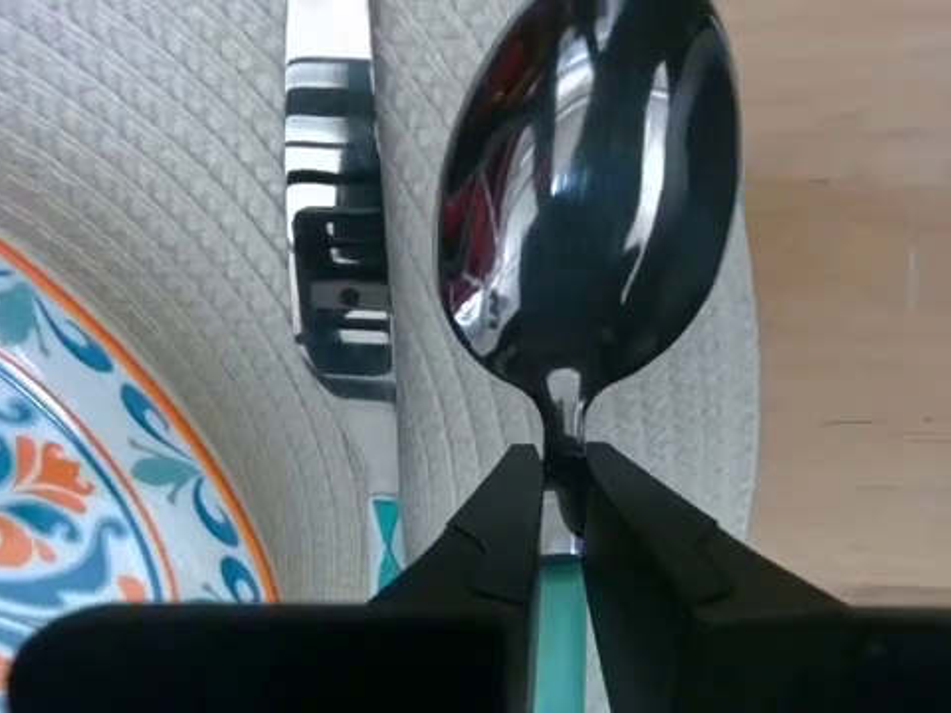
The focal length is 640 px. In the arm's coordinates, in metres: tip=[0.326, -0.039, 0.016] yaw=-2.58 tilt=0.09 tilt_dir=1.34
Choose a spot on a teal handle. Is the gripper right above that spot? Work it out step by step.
Teal handle: pixel (555, 597)
Where the gripper would land: (554, 420)
Gap right in the picture ≈ 0.000 m
Gap up in the picture ≈ -0.008 m
Picture right, in the arm's axes = (cos(yaw), sin(yaw)) = (cos(-2.58), sin(-2.58)) = (-0.846, -0.533)
Picture up, in the arm's axes = (-sin(yaw), cos(yaw)) = (0.533, -0.846)
Move = gap right × picture right + gap up × picture up = 0.000 × (-0.846, -0.533) + (-0.008) × (0.533, -0.846) = (-0.004, 0.007) m
Target = tip + move = (0.326, -0.039) + (-0.004, 0.007) = (0.322, -0.032) m
Distance to move = √((-0.004)² + 0.007²) = 0.008 m
Lined up (within 0.02 m)? 0.008 < 0.02, so yes
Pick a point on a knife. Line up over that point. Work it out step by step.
Knife: pixel (339, 276)
Where the gripper would land: (554, 420)
Gap right in the picture ≈ -0.039 m
Gap up in the picture ≈ 0.029 m
Picture right, in the arm's axes = (cos(yaw), sin(yaw)) = (cos(-2.58), sin(-2.58)) = (-0.846, -0.533)
Picture up, in the arm's axes = (-sin(yaw), cos(yaw)) = (0.533, -0.846)
Move = gap right × picture right + gap up × picture up = -0.039 × (-0.846, -0.533) + 0.029 × (0.533, -0.846) = (0.048, -0.004) m
Target = tip + move = (0.326, -0.039) + (0.048, -0.004) = (0.374, -0.043) m
Distance to move = √(0.048² + (-0.004)²) = 0.048 m
Lined up already (within 0.02 m)? 0.048 ≥ 0.02, so no
